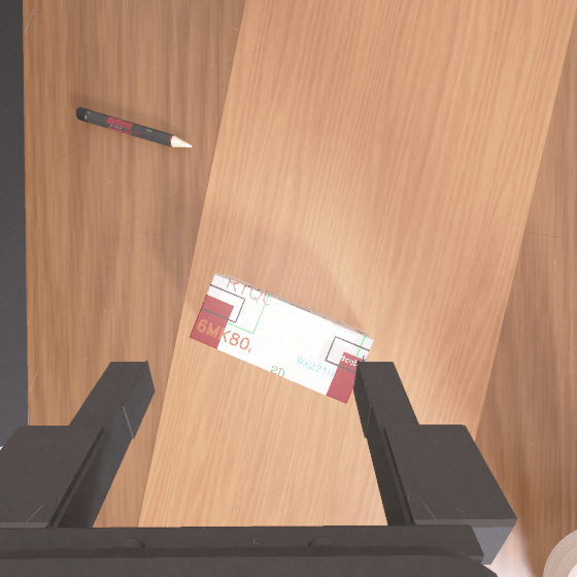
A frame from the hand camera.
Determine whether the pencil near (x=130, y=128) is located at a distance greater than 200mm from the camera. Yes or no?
yes
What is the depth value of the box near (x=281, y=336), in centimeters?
about 22.5cm
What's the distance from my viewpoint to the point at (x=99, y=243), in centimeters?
about 27.1cm
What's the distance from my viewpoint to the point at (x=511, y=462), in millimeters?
about 257mm
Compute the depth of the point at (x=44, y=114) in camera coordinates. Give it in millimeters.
about 271mm
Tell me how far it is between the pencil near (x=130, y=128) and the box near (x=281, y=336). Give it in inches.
about 7.7in
